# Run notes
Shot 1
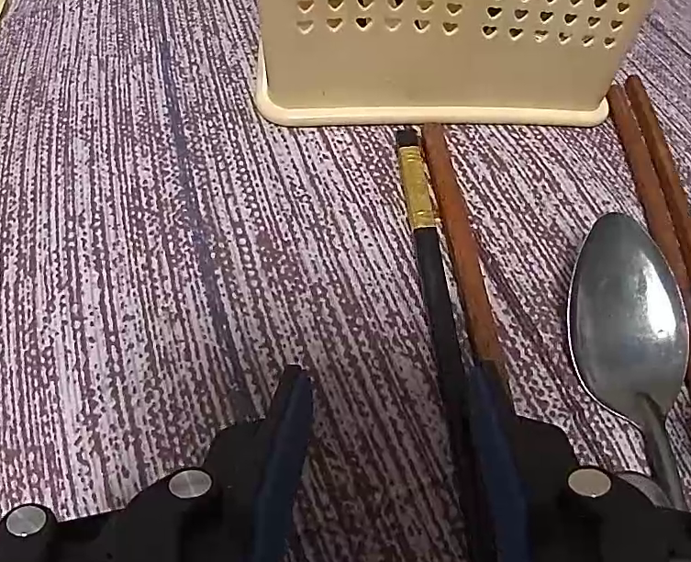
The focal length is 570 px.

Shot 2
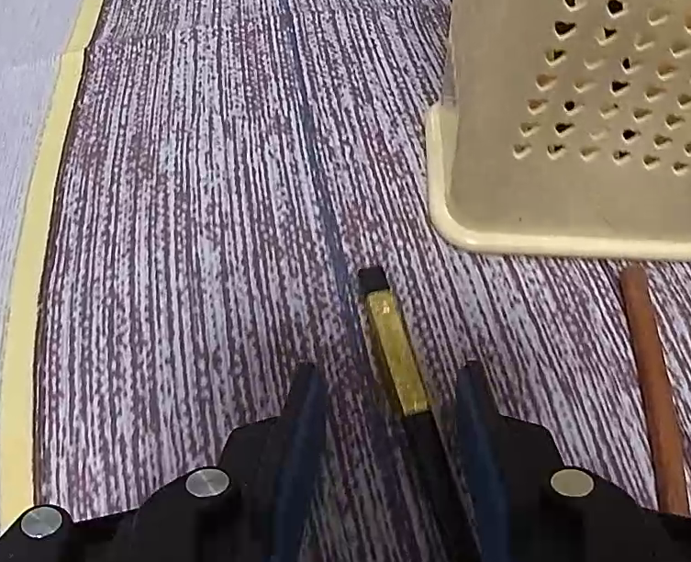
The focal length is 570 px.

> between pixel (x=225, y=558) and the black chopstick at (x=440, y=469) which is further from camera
The black chopstick at (x=440, y=469)
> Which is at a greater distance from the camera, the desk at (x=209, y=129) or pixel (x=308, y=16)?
Pixel (x=308, y=16)
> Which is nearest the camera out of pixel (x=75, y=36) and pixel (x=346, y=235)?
Pixel (x=346, y=235)
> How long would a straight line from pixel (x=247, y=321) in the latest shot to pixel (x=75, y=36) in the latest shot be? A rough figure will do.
6 inches
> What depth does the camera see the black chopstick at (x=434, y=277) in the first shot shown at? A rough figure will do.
6 inches
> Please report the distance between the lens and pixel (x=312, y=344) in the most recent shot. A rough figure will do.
6 inches
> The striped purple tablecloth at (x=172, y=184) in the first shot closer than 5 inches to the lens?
No
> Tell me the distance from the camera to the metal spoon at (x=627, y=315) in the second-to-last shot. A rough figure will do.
5 inches
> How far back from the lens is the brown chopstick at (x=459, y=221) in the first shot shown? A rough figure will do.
6 inches
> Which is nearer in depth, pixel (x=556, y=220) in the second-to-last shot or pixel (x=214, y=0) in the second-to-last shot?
Pixel (x=556, y=220) in the second-to-last shot
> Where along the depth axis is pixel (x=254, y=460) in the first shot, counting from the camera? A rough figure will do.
4 inches
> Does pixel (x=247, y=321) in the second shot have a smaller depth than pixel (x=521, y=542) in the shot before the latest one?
No
